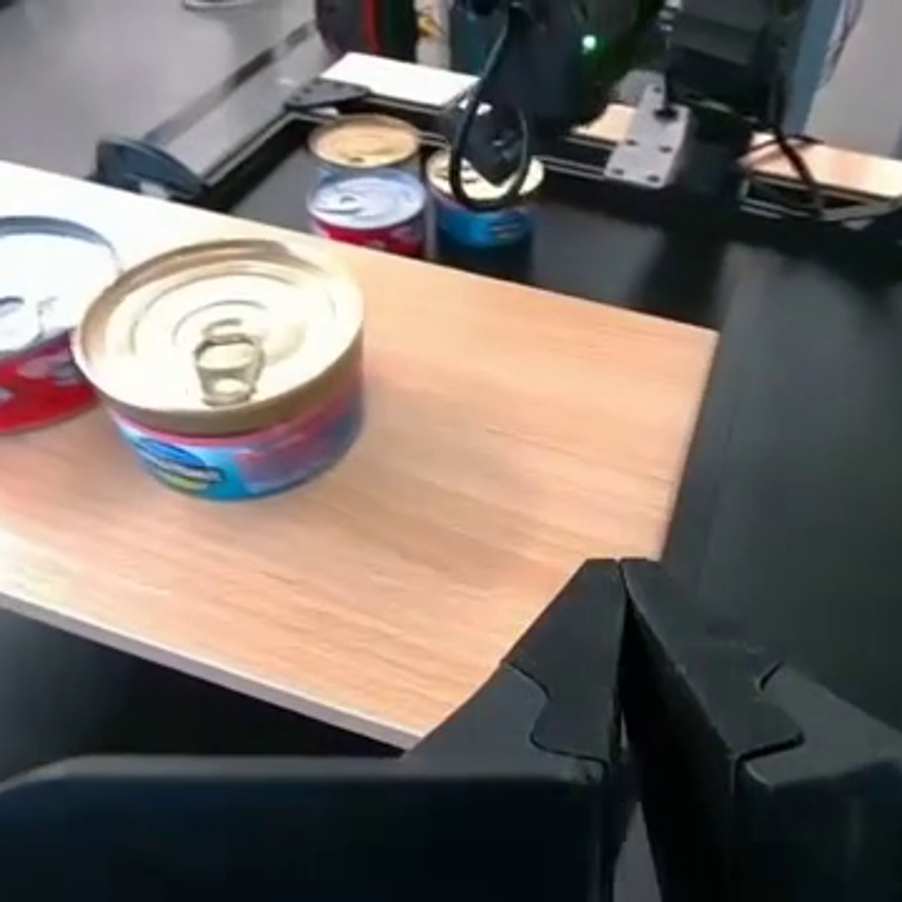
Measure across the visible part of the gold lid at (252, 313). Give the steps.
Physical size ≈ 8.4 cm
Opposite edges: (93, 381), (347, 274)
Size in pixels = √((347 − 93)² + (381 − 274)²) = 276 px
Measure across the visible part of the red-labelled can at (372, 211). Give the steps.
Physical size ≈ 8.6 cm
Opposite edges: (309, 208), (424, 215)
Size in pixels = √((424 − 309)² + (215 − 208)²) = 115 px
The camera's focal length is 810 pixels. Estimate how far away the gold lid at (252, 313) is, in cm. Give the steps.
Depth = focal length × physical size / size in pixels = 810 × 8.4 / 276 = 24.7 cm
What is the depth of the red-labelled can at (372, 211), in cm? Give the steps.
Depth = focal length × physical size / size in pixels = 810 × 8.6 / 115 = 60.6 cm
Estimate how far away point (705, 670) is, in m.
0.073
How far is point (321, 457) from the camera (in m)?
0.264
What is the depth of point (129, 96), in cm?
271.3
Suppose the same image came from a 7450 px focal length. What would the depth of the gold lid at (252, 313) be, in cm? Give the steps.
Depth = focal length × physical size / size in pixels = 7450 × 8.4 / 276 = 226.7 cm
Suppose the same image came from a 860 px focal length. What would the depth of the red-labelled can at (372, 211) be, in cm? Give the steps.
Depth = focal length × physical size / size in pixels = 860 × 8.6 / 115 = 64.3 cm
